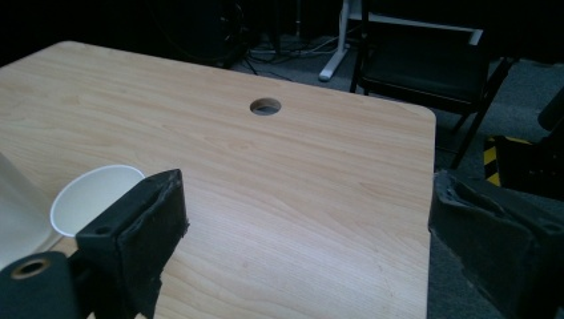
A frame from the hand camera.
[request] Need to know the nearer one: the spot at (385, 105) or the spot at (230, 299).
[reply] The spot at (230, 299)
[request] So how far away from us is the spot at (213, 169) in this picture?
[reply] 36.2 centimetres
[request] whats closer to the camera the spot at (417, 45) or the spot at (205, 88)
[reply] The spot at (205, 88)
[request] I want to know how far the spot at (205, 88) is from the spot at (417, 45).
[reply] 97.1 centimetres
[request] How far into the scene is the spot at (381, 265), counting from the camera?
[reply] 27.1 centimetres
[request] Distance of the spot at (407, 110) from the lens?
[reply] 44.2 centimetres
